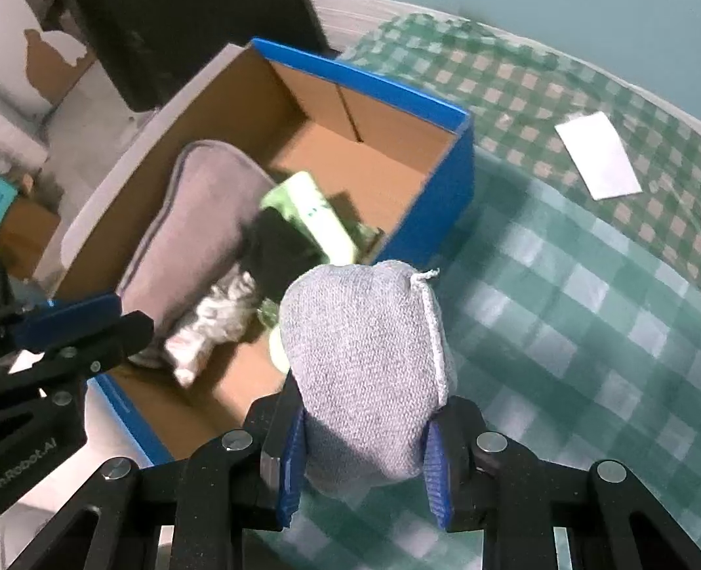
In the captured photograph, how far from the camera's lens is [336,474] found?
10.4 cm

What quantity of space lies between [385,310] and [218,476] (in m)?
0.06

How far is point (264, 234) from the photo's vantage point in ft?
1.00

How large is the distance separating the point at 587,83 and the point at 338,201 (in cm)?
65.3

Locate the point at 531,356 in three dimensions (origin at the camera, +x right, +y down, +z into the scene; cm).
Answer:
(13.7, 5.5, 28.3)

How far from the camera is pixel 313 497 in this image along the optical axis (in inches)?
11.45

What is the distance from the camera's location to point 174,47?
2.506 ft

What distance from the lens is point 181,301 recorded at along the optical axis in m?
0.30

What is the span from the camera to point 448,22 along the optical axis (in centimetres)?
77.0

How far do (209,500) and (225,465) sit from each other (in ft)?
0.03

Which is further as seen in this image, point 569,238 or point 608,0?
point 608,0

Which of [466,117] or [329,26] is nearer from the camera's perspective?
[466,117]

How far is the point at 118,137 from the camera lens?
1.61 metres

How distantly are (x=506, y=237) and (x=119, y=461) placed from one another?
310 millimetres

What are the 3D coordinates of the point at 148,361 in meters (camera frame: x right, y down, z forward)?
(-0.171, 0.066, 0.309)

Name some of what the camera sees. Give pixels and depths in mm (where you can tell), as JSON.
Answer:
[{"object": "rolled grey sock", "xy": [364, 364], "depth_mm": 99}, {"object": "blue-edged cardboard box", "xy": [457, 180]}, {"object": "white paper", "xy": [597, 153], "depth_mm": 624}, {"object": "green checked cloth", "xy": [610, 337], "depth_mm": 268}, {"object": "folded grey garment", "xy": [198, 232], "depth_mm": 307}]

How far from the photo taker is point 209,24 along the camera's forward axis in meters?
0.79
